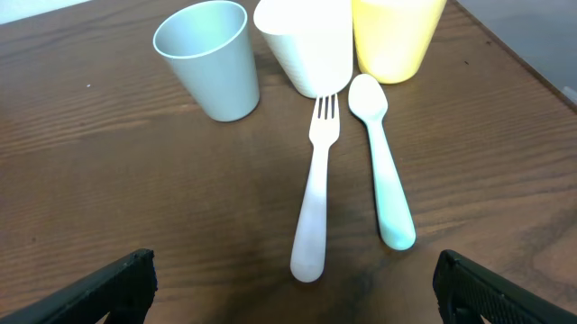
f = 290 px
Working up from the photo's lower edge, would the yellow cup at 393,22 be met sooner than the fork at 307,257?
no

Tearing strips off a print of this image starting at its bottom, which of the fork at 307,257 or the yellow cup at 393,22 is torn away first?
the fork

